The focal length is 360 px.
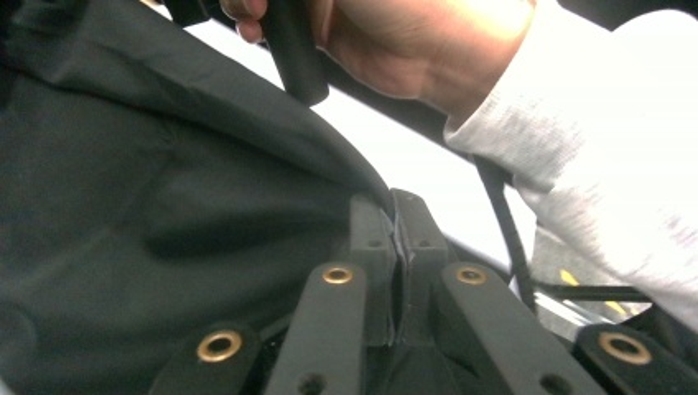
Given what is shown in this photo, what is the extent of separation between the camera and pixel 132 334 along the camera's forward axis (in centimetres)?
16.4

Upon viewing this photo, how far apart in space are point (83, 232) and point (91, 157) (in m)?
0.038

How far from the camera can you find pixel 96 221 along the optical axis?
0.177 m

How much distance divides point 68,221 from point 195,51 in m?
0.105

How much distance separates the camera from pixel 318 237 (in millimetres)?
167

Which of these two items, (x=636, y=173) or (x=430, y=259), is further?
(x=636, y=173)

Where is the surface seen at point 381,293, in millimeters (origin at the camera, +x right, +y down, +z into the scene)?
(7, 22, 83)

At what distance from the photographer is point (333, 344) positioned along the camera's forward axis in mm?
54

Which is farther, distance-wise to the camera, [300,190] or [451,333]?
[300,190]

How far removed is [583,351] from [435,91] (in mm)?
141

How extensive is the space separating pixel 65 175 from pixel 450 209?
0.293 meters

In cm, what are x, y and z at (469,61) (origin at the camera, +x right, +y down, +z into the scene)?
(5.3, -6.0, 15.6)

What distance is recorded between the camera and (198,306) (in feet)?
0.540

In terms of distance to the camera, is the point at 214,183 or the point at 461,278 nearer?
the point at 461,278

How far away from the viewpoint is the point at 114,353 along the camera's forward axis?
0.163m

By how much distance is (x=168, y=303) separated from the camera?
16.6 cm

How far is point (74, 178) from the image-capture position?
177 millimetres

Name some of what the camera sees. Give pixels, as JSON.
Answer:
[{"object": "black cloth", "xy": [165, 206]}]
